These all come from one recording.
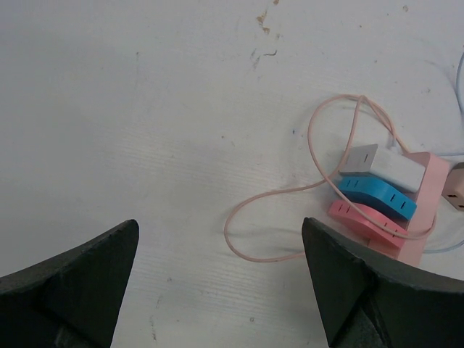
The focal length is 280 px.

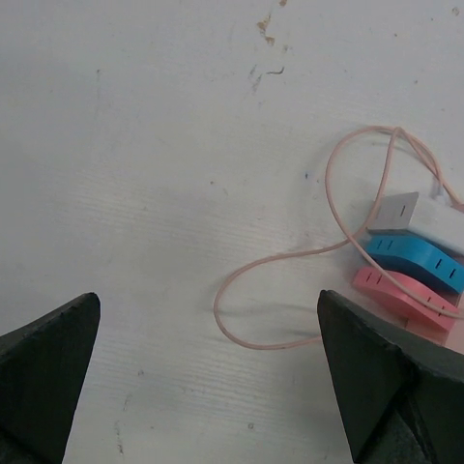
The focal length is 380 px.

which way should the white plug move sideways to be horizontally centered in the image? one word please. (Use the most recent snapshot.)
left
